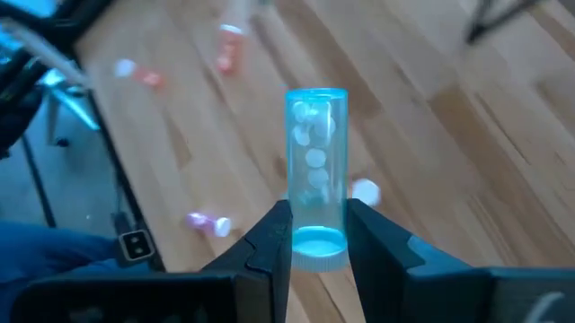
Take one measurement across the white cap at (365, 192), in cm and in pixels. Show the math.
Physical size ≈ 2.8 cm
Edge pixels: (352, 192), (379, 192)
Size in pixels = 379 - 352 = 27 px
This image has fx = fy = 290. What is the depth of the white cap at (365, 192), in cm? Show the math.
Distance from the camera = focal length * physical size / size in pixels = 290 * 2.8 / 27 = 30.1 cm
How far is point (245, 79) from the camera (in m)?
0.434
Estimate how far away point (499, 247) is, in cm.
30.8
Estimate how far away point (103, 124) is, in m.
0.534
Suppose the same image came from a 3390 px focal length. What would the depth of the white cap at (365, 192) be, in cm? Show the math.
Distance from the camera = focal length * physical size / size in pixels = 3390 * 2.8 / 27 = 351.6 cm
